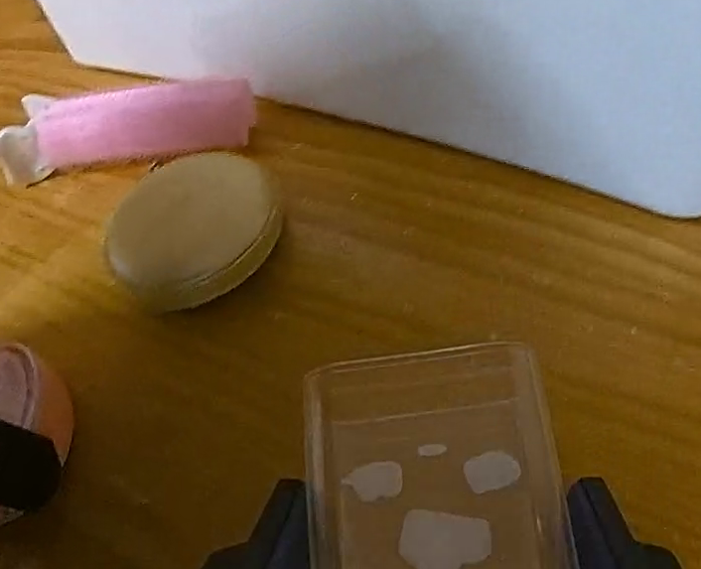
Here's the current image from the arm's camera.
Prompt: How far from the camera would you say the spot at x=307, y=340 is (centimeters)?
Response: Looks like 15.6 cm.

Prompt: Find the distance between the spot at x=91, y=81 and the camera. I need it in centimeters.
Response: Around 26.1 cm.

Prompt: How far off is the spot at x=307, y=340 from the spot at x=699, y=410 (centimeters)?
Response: Just about 9.9 cm.

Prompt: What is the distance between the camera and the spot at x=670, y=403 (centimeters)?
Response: About 12.9 cm from the camera.

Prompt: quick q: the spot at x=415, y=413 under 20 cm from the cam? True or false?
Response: True.

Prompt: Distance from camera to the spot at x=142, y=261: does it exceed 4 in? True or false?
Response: True.

